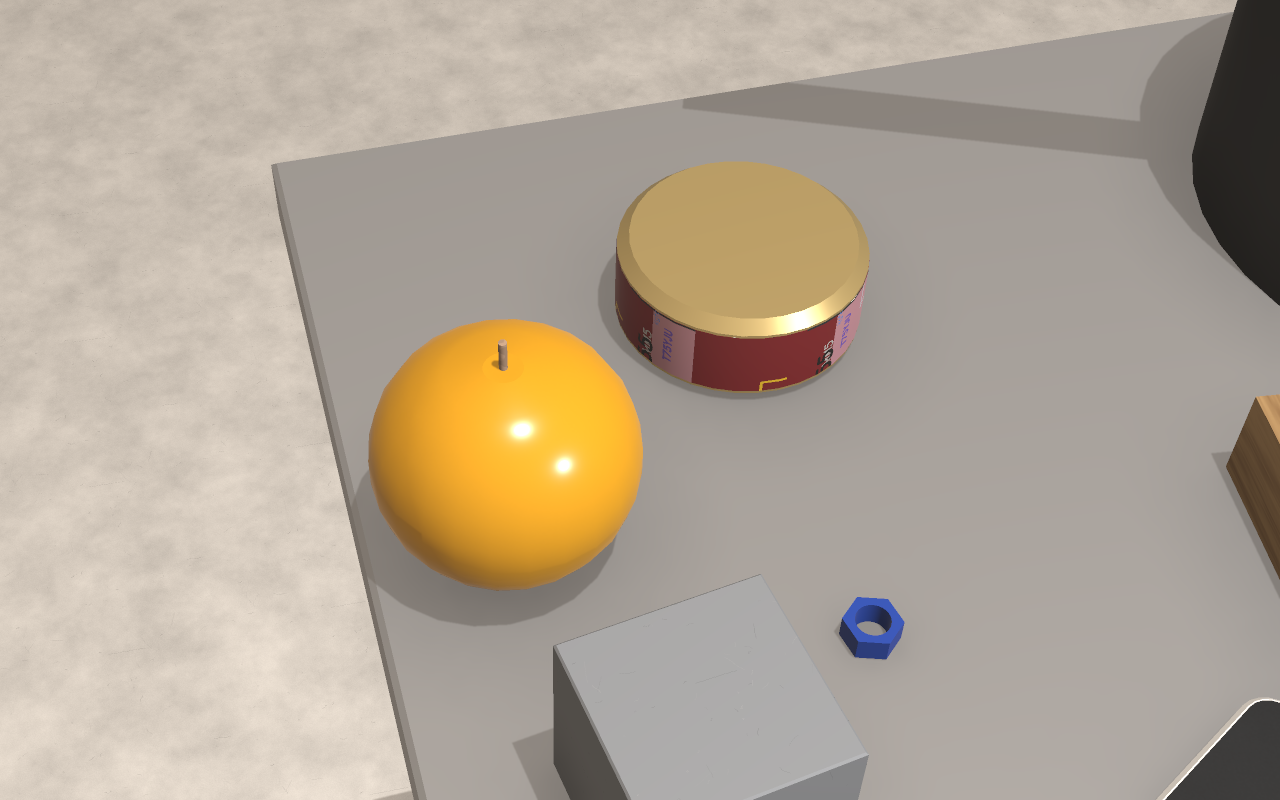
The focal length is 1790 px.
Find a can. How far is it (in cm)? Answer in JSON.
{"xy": [740, 276], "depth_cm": 58.6}
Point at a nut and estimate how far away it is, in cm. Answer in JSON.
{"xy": [874, 614], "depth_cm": 53.6}
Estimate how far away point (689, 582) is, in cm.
54.6
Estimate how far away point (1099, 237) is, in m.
0.656
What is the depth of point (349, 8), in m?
2.281
